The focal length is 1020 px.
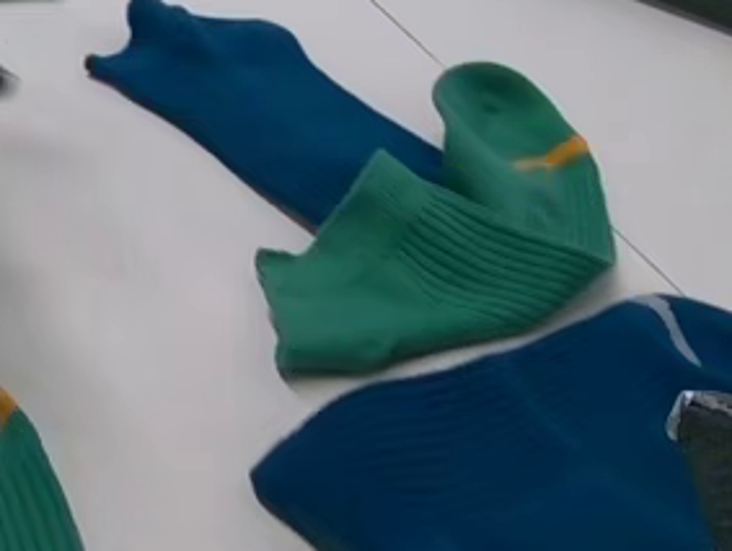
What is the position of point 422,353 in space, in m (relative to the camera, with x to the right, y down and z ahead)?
(0.016, 0.024, 0.309)

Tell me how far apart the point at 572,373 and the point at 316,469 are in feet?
0.310

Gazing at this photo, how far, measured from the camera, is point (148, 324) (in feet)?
0.977

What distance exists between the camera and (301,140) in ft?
1.250

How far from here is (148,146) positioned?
376 millimetres

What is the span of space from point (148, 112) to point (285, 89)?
0.058 m

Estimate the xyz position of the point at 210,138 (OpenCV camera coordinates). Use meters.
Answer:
(-0.060, -0.051, 0.382)

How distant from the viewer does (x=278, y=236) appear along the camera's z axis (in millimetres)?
347

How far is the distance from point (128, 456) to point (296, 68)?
22.6cm

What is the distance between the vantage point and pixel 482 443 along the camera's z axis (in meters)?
0.265

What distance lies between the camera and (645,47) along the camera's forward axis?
1.741 feet

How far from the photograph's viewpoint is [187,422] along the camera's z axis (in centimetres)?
27.0

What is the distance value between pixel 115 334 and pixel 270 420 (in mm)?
55

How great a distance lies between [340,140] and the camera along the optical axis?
385mm

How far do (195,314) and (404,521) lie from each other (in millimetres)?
104

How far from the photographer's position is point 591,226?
1.179 ft

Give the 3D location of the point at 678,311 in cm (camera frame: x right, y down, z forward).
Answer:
(9.9, 1.2, 33.3)

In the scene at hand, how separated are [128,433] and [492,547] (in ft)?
0.323
